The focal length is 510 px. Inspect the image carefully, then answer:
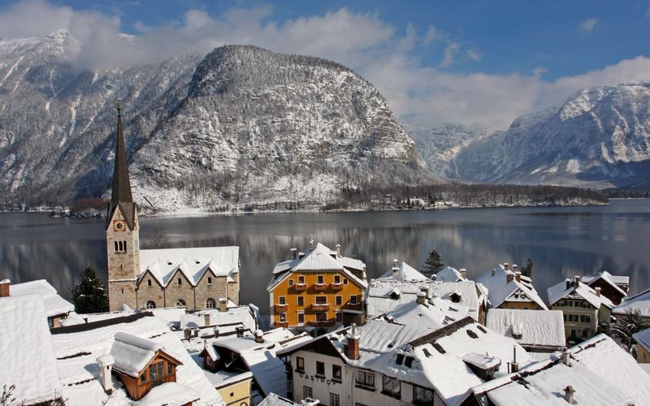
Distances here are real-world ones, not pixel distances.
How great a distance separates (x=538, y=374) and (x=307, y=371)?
11.3 m

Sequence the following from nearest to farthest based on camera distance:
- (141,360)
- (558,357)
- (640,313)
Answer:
(141,360)
(558,357)
(640,313)

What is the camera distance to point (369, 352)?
24031 mm

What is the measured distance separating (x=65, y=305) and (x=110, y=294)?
21.0 metres

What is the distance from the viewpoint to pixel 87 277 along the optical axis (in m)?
55.4

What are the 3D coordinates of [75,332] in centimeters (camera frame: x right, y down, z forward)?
(-944, 491, 1942)

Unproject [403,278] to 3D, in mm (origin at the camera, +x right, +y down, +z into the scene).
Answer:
(7960, 7630, 52000)

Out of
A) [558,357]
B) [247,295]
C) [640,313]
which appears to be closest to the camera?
[558,357]

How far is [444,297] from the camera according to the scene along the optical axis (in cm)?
4181

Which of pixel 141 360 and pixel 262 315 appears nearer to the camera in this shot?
pixel 141 360

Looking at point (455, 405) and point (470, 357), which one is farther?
point (470, 357)

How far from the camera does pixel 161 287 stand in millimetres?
53438

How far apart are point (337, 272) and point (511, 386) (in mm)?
28859

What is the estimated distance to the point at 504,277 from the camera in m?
53.8

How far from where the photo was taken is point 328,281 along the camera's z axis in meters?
45.6

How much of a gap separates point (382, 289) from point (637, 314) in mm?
20638

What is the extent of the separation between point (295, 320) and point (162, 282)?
54.1 ft

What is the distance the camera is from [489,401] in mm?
16469

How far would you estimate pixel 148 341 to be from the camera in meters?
17.2

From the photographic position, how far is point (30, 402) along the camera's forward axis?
12.4 m

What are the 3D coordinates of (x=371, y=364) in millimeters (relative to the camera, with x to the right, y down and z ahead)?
(2106, 7271, 23094)

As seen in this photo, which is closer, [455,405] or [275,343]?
[455,405]

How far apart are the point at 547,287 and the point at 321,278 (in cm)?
4220
